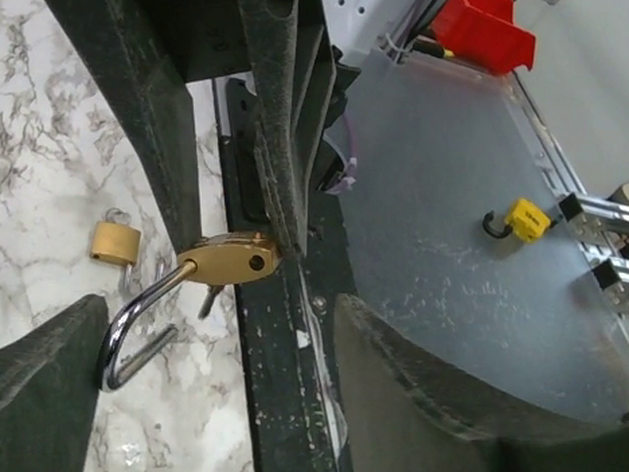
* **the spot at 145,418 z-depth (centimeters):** 39.4
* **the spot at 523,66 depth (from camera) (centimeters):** 110.1
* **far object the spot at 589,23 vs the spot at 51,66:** spot at 589,23
